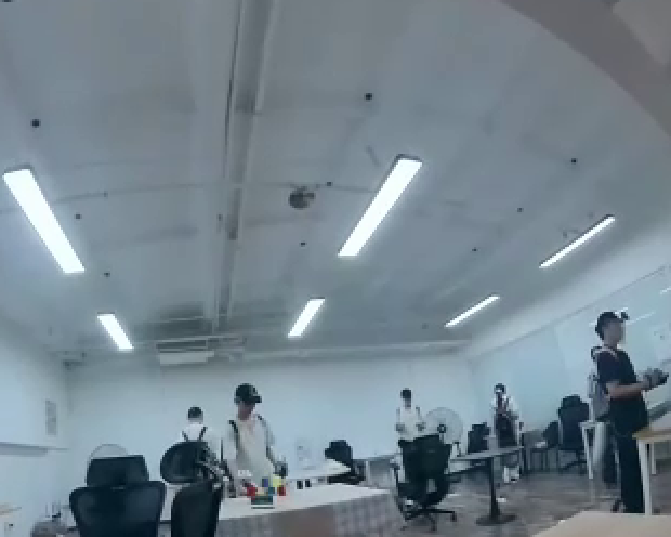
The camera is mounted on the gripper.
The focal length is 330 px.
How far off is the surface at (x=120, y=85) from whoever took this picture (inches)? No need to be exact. 78 inches
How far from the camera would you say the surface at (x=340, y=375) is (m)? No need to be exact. 5.82 metres
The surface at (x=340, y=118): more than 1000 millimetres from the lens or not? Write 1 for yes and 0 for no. 1
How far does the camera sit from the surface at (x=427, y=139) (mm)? 3518 millimetres
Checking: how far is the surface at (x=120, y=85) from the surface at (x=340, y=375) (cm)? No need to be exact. 527 centimetres
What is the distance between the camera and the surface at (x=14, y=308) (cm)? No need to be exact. 290 centimetres
